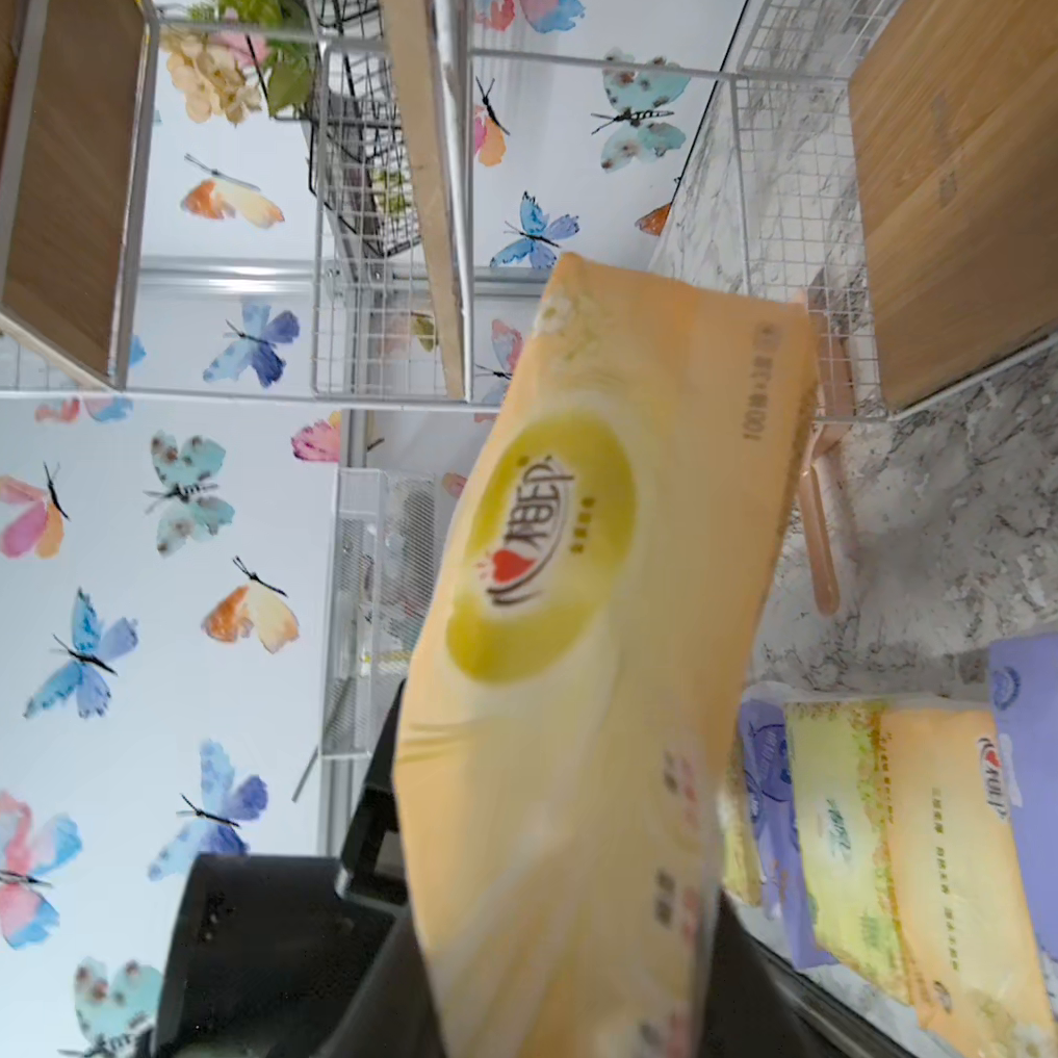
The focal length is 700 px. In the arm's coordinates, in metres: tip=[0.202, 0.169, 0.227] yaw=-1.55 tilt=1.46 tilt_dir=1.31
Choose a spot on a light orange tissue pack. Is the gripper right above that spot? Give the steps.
Light orange tissue pack: at (566, 729)
Spot straight below the gripper: right of the image
Offset right in the image ≈ 0.018 m, ignoring height (the point only appears left of the landing spot because of the viewpoint)
Offset up in the image ≈ 0.031 m
Image right, in the arm's axes = (cos(yaw), sin(yaw)) = (cos(-1.55), sin(-1.55)) = (0.021, -1.000)
Image up, in the arm's axes = (-sin(yaw), cos(yaw)) = (1.000, 0.021)
Move = offset right * image right + offset up * image up = 0.018 * (0.021, -1.000) + 0.031 * (1.000, 0.021) = (0.031, -0.017) m
Goal = tip + move = (0.202, 0.169) + (0.031, -0.017) = (0.233, 0.152) m
Length of the move = sqrt(0.031^2 + (-0.017)^2) = 0.035 m
Lined up (within 0.02 m)? 0.035 >= 0.02, so no
